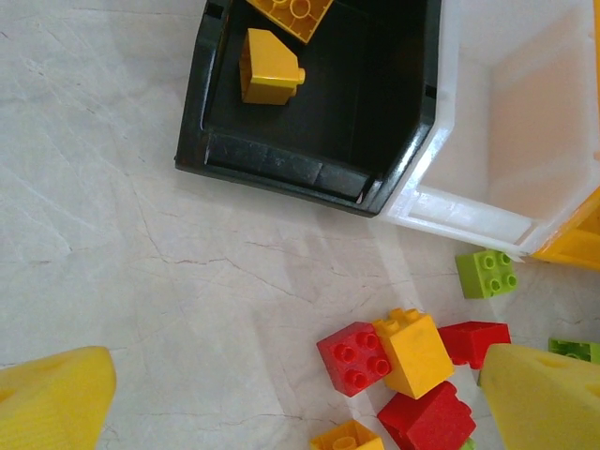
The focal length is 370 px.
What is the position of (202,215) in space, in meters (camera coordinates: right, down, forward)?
(-0.055, -0.007, 0.219)

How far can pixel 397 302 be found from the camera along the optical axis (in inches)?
9.82

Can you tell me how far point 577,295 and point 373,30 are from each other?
0.271 m

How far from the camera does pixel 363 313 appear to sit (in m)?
0.240

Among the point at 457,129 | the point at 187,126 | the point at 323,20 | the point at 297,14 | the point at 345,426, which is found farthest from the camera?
the point at 457,129

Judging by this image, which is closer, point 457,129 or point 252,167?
point 252,167

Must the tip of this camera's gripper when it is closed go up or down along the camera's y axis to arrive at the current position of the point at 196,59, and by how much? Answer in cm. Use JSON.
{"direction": "up", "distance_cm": 10.8}

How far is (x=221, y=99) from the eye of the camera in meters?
0.233

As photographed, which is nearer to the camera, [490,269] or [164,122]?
[164,122]

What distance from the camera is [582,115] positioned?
23.1 centimetres

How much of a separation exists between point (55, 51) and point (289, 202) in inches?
6.37

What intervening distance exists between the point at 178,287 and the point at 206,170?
2.69 inches

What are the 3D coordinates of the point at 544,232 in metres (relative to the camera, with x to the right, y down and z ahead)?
(0.165, 0.004, 0.241)

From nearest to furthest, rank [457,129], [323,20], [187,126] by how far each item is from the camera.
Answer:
[187,126], [323,20], [457,129]

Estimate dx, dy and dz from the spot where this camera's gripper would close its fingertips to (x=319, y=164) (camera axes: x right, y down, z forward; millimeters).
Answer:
(13, -69, 109)

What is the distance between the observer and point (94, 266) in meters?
0.196

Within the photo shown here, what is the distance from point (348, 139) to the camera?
256 mm

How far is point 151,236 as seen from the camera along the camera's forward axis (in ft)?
0.682

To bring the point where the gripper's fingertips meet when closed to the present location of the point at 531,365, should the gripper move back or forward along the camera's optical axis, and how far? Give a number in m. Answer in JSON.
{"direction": "back", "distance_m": 0.017}

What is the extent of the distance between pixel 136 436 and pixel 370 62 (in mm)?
270

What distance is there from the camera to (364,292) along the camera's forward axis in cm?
24.3

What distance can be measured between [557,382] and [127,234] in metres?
0.198

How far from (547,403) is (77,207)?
21.5 centimetres

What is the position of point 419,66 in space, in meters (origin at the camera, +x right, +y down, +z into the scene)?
(0.067, -0.086, 0.196)

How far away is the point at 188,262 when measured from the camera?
8.34 inches

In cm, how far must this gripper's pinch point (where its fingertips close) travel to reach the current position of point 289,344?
13.4
